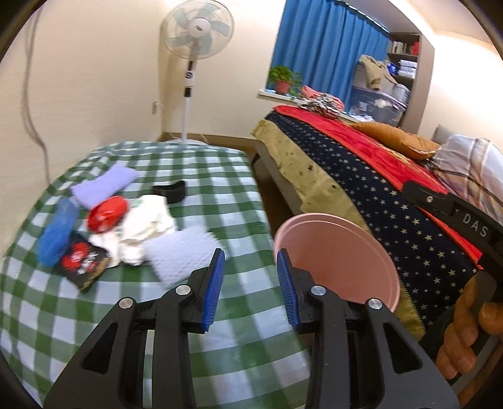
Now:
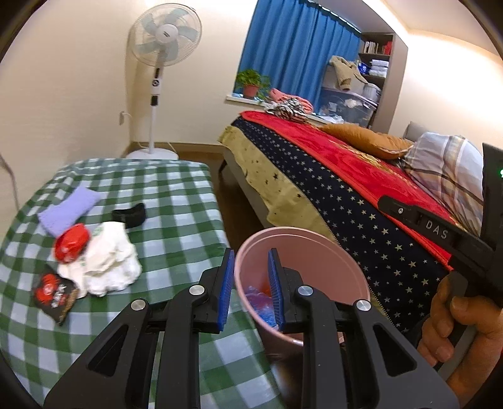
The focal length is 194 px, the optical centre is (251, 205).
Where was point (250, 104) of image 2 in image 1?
[282, 100]
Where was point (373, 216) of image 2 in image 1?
[405, 207]
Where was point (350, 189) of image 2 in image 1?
[383, 181]
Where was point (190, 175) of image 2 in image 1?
[229, 160]
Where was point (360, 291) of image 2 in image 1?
[390, 281]
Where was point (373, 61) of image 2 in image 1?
[401, 62]
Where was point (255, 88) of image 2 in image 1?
[287, 85]
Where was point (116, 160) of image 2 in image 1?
[153, 143]
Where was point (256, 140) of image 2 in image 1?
[291, 133]
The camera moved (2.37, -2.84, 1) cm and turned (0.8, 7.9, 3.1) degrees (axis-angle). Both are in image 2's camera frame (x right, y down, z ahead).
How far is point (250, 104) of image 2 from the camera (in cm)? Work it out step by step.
Match in image 1: (282, 100)
Lens distortion: too large to triangulate
Depth by eye ≈ 148.0 cm
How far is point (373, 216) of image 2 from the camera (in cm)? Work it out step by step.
Match in image 1: (405, 207)
Lens distortion: too large to triangulate
Depth by eye ≈ 31.1 cm
